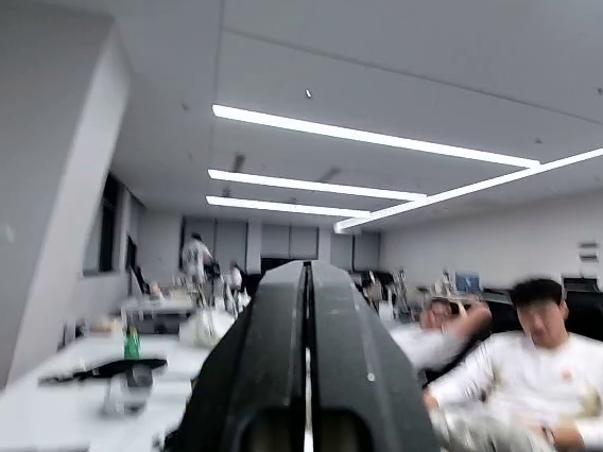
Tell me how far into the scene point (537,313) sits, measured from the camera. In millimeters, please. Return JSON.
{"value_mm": 1223}
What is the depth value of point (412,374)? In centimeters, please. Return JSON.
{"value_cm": 6.0}
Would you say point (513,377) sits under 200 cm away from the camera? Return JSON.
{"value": true}
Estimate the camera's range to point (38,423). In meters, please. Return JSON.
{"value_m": 0.807}
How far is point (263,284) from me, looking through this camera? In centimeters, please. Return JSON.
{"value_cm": 7.8}
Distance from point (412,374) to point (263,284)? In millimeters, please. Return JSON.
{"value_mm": 38}
